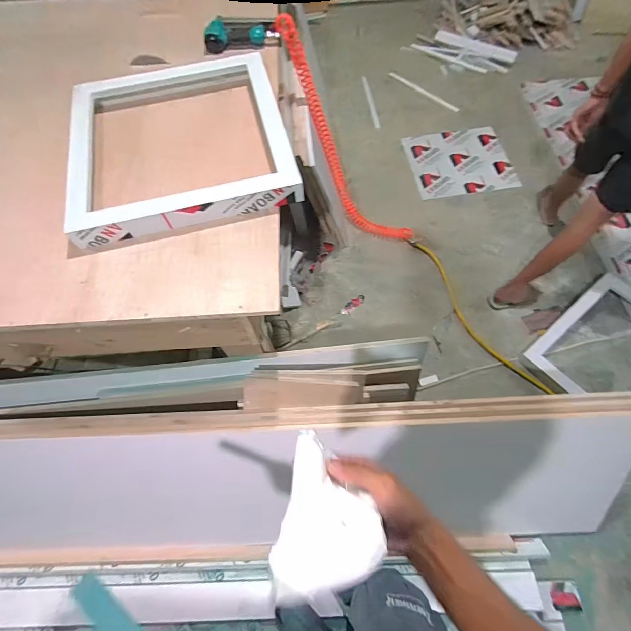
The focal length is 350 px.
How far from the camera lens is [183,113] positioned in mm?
1055

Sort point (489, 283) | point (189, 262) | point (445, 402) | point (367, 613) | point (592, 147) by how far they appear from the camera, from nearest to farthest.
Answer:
point (367, 613) → point (189, 262) → point (445, 402) → point (592, 147) → point (489, 283)

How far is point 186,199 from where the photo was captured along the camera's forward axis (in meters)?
0.827

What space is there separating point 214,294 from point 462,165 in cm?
178.4

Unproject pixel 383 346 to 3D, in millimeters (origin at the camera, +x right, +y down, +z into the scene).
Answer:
(208, 96, 1073)

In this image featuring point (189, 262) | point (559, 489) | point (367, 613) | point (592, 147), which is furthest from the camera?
point (592, 147)

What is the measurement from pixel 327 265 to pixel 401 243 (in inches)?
16.39

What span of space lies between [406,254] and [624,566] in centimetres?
142.2

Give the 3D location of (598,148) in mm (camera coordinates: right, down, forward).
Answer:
(1002, -592, 1241)

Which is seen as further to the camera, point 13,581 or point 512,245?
point 512,245

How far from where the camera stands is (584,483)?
1166 millimetres

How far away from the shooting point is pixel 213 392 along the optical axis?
1.070 metres

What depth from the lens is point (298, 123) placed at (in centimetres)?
137.3

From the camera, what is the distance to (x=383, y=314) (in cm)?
165.3

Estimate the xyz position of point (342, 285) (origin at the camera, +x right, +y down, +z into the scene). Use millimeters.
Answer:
(129, -144, 1681)

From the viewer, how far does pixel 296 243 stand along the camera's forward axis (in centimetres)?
185.4

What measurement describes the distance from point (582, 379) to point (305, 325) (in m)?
1.229

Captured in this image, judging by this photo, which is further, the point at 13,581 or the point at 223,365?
the point at 13,581

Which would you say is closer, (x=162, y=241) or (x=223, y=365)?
(x=162, y=241)

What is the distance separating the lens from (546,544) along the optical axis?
116.2cm

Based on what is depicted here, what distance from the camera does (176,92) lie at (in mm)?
1061

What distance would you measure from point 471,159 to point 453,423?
160.7cm

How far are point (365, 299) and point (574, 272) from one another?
39.48 inches
